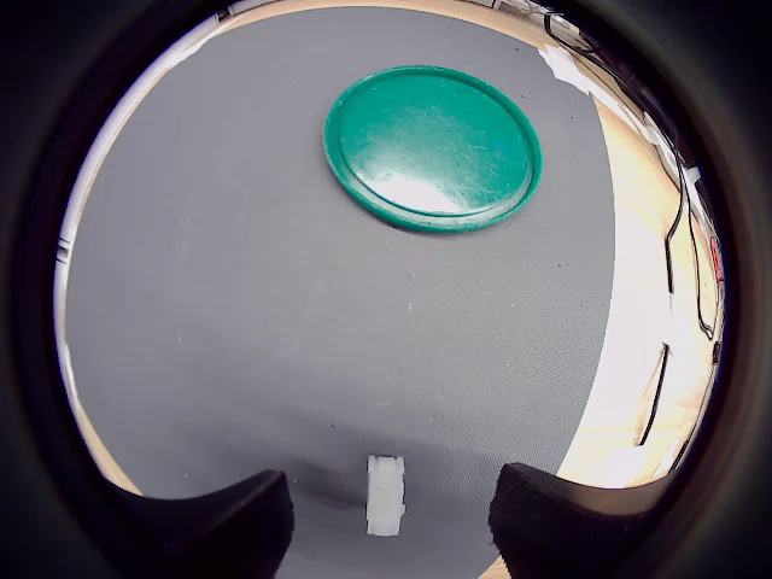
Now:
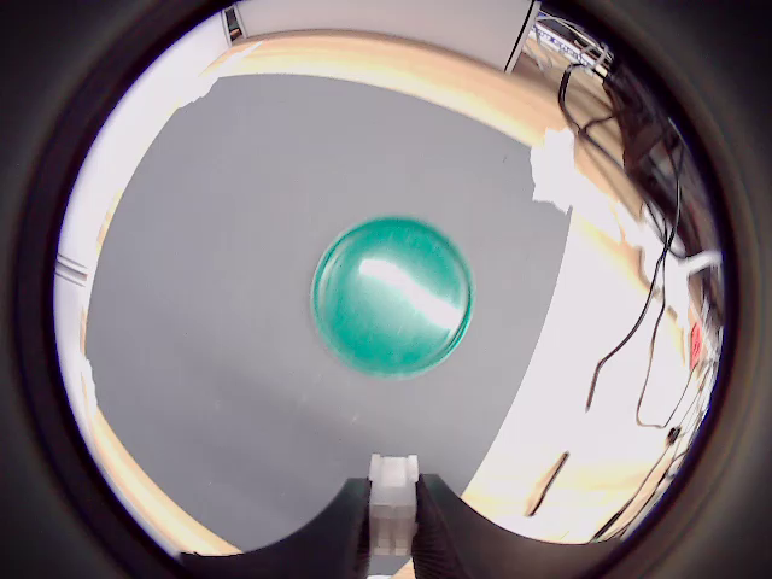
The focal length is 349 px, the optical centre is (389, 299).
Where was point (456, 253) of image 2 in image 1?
[503, 101]
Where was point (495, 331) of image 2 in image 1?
[569, 184]
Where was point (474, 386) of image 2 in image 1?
[568, 251]
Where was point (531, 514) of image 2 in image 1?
[641, 442]
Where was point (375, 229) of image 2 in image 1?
[405, 78]
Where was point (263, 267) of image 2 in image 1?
[261, 133]
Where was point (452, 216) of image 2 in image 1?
[486, 77]
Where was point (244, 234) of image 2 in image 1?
[238, 113]
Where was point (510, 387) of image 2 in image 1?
[604, 256]
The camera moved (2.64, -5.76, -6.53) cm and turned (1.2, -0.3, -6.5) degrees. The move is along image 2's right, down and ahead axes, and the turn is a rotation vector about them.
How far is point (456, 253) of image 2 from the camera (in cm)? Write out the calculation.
Same point in image 1: (503, 101)
Lens distortion: too large to triangulate
Depth ~ 18.6 cm
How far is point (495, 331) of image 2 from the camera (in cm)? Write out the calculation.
Same point in image 1: (569, 184)
Lens distortion: too large to triangulate
Depth ~ 18.7 cm
